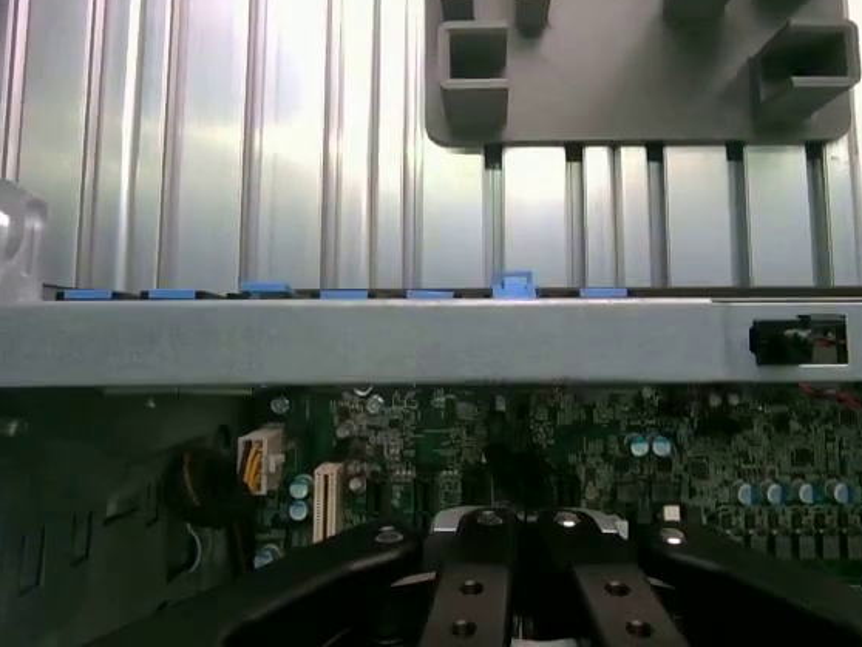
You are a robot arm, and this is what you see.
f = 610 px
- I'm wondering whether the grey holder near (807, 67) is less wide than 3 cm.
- No
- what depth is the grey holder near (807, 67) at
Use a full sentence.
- From the viewpoint of this photo, the grey holder near (807, 67) is 278 mm away.
